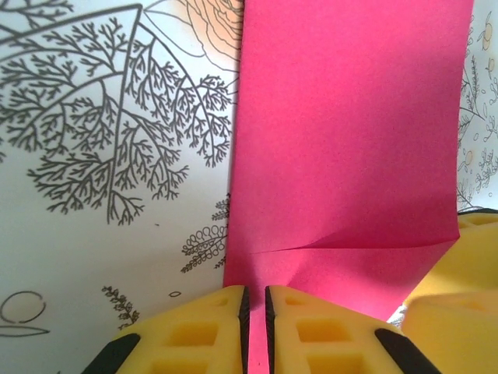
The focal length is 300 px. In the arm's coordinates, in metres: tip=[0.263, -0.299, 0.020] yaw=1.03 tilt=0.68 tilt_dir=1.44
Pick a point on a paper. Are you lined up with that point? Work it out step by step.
Paper: at (350, 140)
Going straight down, the gripper lands at: (252, 295)
Error right in the picture ≈ 0.039 m
Error up in the picture ≈ 0.046 m
Picture right, in the arm's axes = (cos(yaw), sin(yaw)) = (cos(1.03), sin(1.03)) = (0.515, 0.857)
Picture up, in the arm's axes = (-sin(yaw), cos(yaw)) = (-0.857, 0.515)
Move = error right × picture right + error up × picture up = 0.039 × (0.515, 0.857) + 0.046 × (-0.857, 0.515) = (-0.019, 0.057) m
Goal = tip + move = (0.263, -0.299) + (-0.019, 0.057) = (0.244, -0.242) m
Length of the move = √((-0.019)² + 0.057²) = 0.060 m
Lined up (within 0.02 m)? 0.060 ≥ 0.02, so no
